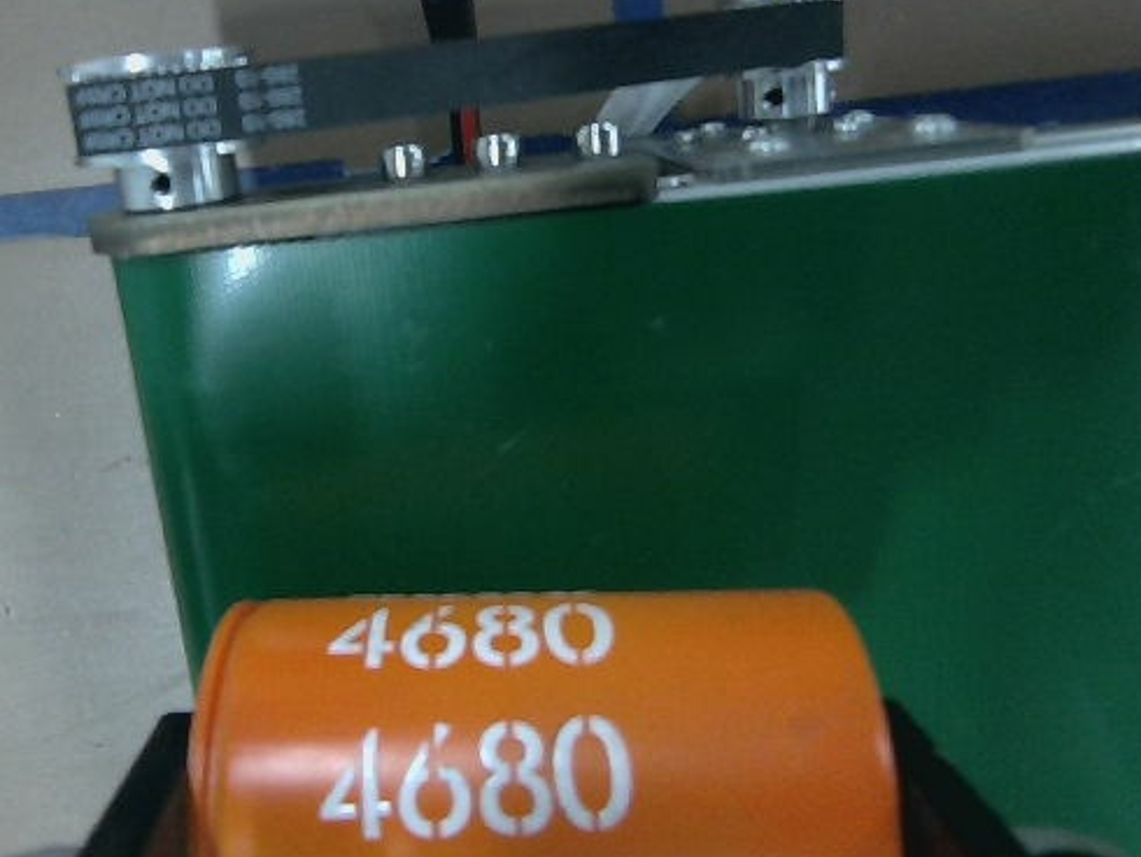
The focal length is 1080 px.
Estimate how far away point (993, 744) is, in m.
0.177
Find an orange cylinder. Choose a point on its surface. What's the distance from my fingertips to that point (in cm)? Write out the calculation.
Where the fingertips would meet: pixel (518, 734), depth: about 16.0 cm
Orange cylinder: pixel (508, 748), depth: about 12.4 cm
Forward = object depth - fingertip depth = 12.4 - 16.0 = -3.6 cm
Right of the fingertips: about -0.4 cm
Down from the fingertips: about -1.1 cm
Distance = sqrt(forward^2 + right^2 + down^2) = sqrt((-3.6)^2 + (-0.4)^2 + (-1.1)^2) = 3.8 cm
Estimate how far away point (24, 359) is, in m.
0.228
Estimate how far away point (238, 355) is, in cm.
15.5
